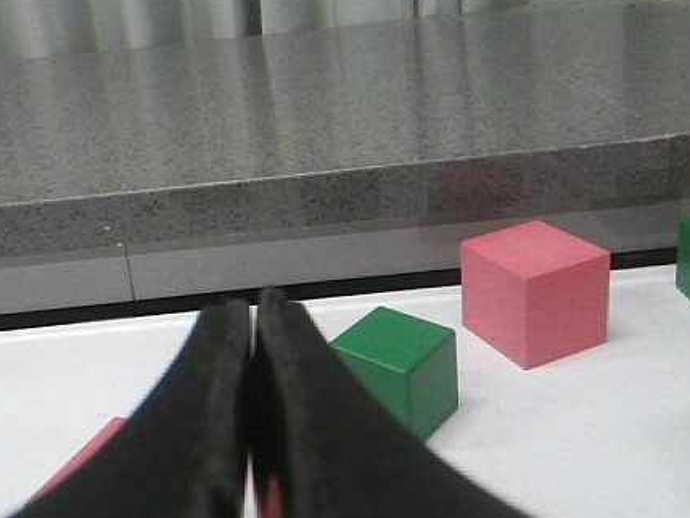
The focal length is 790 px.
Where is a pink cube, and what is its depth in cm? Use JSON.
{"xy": [536, 280], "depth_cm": 44.6}
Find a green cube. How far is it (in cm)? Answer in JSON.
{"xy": [401, 353], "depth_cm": 40.5}
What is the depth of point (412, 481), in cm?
7.0
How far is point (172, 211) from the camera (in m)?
0.54
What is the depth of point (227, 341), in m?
0.11
